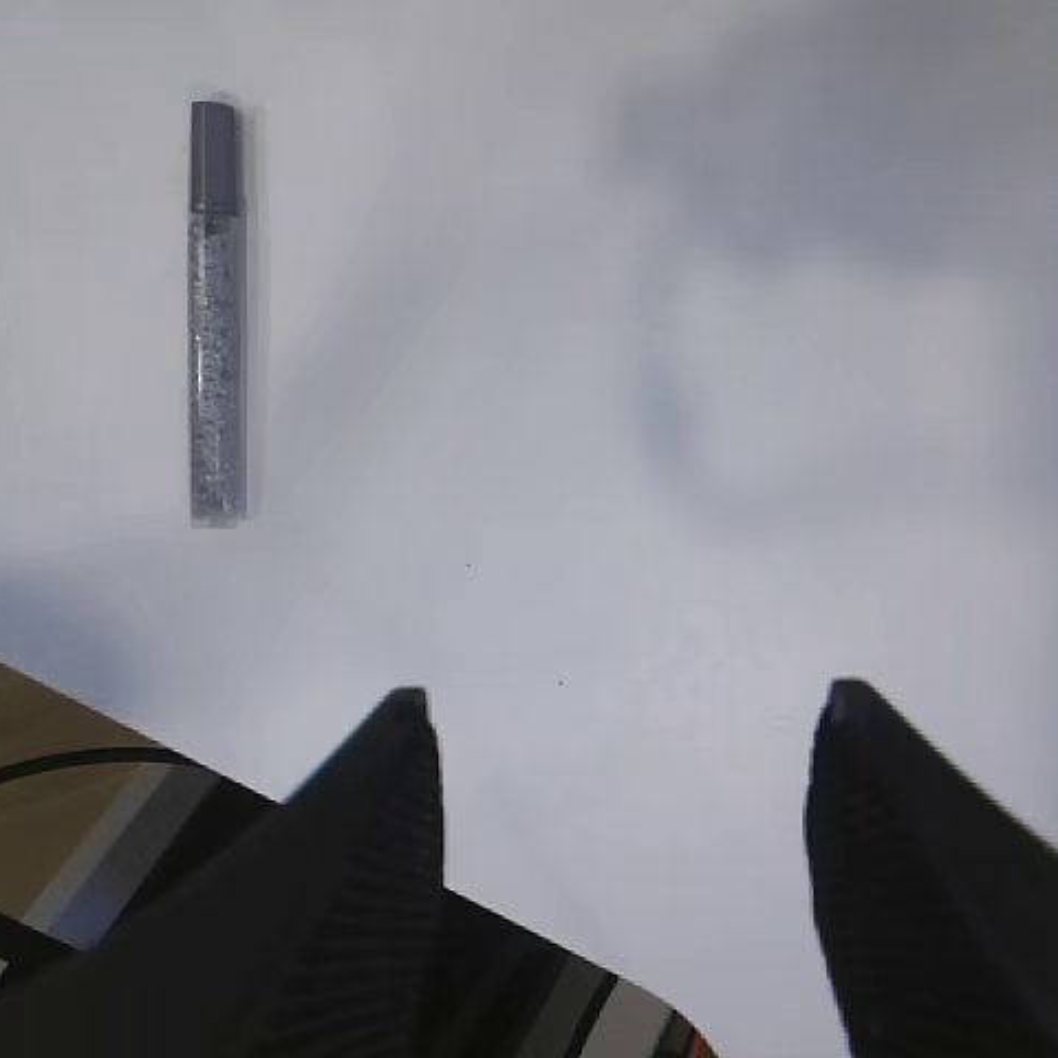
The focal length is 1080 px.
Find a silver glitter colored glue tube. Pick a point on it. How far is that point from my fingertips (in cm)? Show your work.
Where the fingertips would meet: pixel (618, 714), depth ≈ 12.1 cm
Silver glitter colored glue tube: pixel (214, 177), depth ≈ 33.4 cm
Forward = object depth - fingertip depth = 33.4 - 12.1 = 21.3 cm
Right of the fingertips ≈ -12.6 cm
Down from the fingertips ≈ -12.1 cm
Total distance = √(forward² + right² + down²) = √(21.3² + (-12.6)² + (-12.1)²) = 27.5 cm
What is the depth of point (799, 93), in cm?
30.9
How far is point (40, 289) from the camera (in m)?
0.360
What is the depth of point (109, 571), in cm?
37.0
